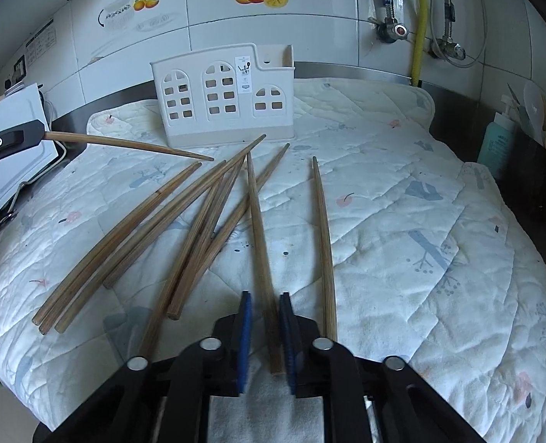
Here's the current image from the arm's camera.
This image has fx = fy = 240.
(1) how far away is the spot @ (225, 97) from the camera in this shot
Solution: 27.7 cm
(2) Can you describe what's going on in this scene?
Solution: Several wooden chopsticks are spread over a white quilted cloth with a faint pattern, and a white basket with window-like openings stands behind them. Dark gripper fingers reach in from the bottom, and another dark tool at the left holds a stick. Behind are white tiled walls with metal taps and a yellow hose or pole.
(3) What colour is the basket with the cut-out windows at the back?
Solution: White
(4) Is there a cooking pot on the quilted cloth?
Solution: No, there isn't.
